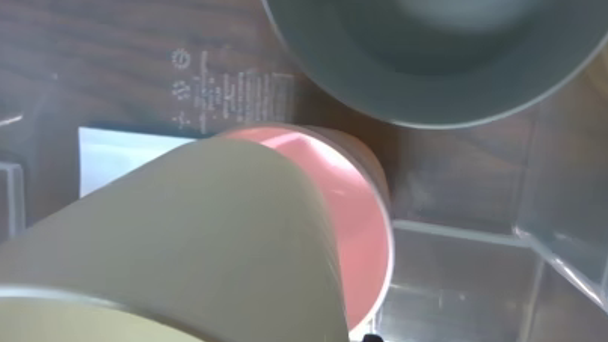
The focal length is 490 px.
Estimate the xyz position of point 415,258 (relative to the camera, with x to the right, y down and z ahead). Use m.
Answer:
(0.056, 0.044, 0.238)

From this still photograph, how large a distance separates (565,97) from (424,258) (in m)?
0.10

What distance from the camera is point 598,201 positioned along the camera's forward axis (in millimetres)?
215

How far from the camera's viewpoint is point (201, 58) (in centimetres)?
24.3

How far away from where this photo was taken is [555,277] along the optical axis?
0.23 meters

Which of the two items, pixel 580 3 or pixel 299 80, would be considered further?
pixel 299 80

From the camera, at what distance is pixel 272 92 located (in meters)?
0.24

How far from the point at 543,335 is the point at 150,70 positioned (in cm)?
23.6

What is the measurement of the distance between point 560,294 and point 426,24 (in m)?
0.14

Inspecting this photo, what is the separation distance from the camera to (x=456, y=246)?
23.3cm

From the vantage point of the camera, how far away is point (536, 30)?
0.18 meters

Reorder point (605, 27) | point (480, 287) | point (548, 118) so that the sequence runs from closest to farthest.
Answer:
point (605, 27), point (548, 118), point (480, 287)

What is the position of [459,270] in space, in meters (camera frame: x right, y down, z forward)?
(0.077, 0.049, 0.235)

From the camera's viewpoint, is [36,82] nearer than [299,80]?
No

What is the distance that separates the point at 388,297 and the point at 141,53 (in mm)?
173

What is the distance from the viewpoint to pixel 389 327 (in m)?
0.25

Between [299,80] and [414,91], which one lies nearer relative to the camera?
[414,91]

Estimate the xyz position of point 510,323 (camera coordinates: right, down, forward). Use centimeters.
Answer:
(10.4, 7.6, 23.4)

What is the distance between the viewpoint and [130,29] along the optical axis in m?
0.25

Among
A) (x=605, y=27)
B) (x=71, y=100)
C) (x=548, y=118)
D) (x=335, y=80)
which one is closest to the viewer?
(x=605, y=27)

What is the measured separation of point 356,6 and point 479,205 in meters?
0.11

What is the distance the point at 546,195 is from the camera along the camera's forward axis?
22.0cm
